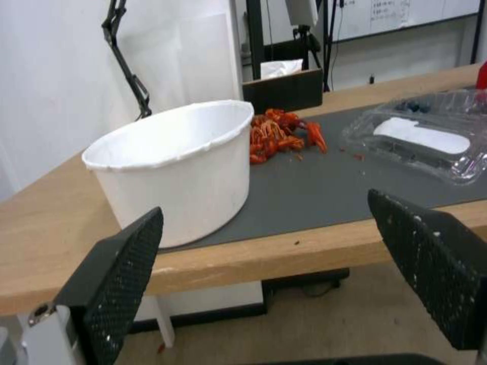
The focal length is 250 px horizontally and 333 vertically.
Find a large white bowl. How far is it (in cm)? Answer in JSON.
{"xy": [175, 162], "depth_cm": 24.6}
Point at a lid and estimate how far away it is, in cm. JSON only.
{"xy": [420, 136], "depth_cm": 36.6}
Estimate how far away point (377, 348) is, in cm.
97.4
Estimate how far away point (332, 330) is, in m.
1.055
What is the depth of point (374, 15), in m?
2.415
